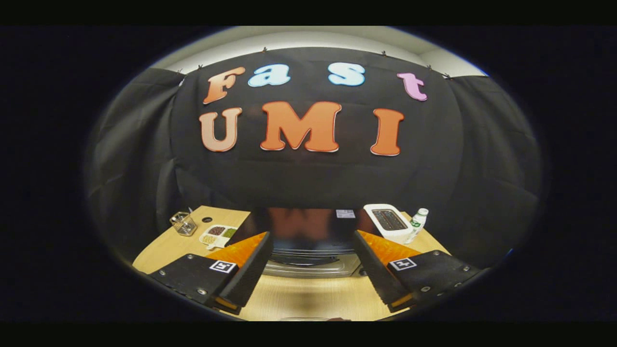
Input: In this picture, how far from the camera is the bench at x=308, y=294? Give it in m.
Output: approx. 0.302 m
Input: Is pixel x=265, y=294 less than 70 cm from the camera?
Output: yes
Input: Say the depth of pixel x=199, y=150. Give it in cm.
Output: approx. 85.2 cm
